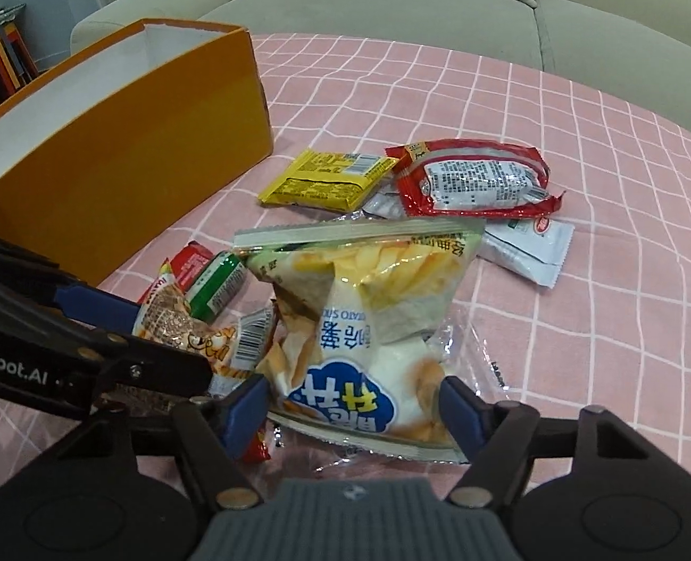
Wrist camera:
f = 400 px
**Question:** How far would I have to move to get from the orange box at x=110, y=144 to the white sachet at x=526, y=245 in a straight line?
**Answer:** It comes to 0.269 metres.

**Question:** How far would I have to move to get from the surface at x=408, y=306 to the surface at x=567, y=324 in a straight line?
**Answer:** It comes to 0.135 metres.

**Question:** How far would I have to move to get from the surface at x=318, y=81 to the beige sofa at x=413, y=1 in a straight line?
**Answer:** It comes to 0.358 metres.

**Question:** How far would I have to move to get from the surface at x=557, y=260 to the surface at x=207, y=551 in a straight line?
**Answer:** It comes to 0.242 metres.

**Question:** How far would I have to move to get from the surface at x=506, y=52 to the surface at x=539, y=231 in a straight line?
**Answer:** It comes to 0.373 metres.

